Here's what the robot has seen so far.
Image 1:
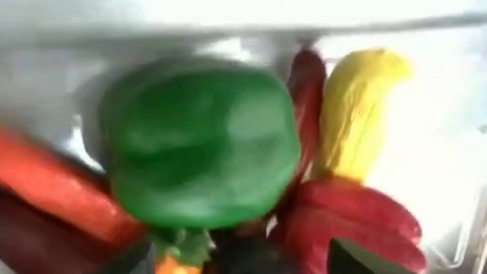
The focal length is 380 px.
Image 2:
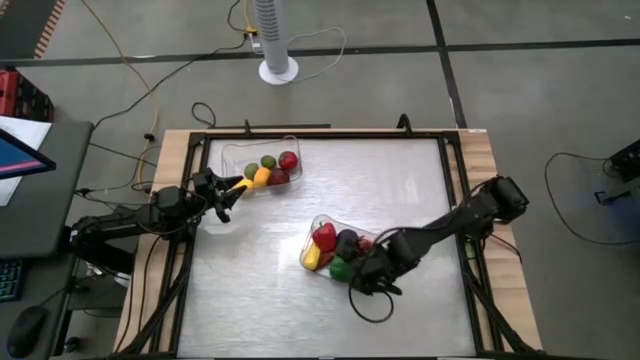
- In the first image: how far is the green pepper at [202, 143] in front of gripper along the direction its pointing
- 56 millimetres
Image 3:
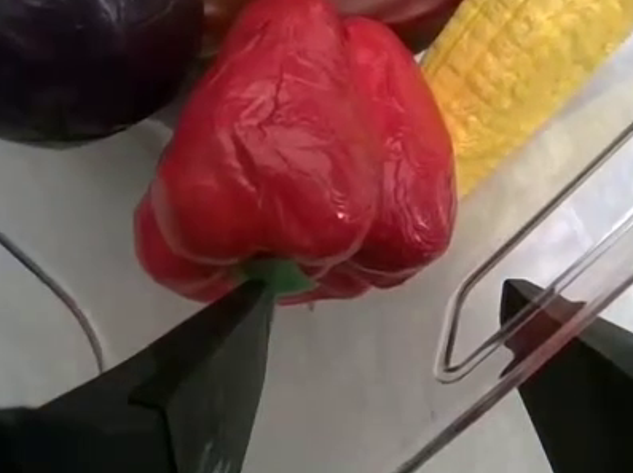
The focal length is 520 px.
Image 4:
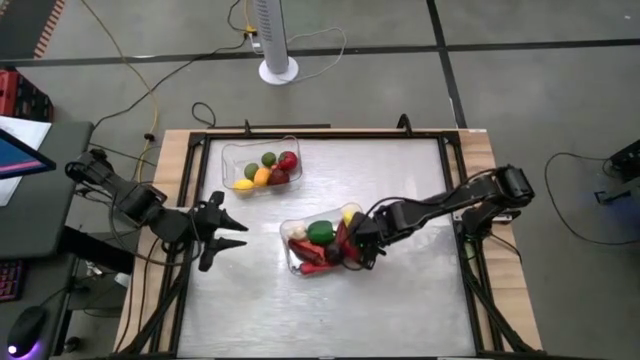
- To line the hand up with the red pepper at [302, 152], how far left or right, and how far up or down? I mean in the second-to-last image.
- 17 millimetres left, 33 millimetres up
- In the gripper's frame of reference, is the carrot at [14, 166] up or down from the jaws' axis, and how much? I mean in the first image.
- 10 millimetres up
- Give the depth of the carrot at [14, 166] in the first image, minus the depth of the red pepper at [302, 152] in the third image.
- 66 millimetres
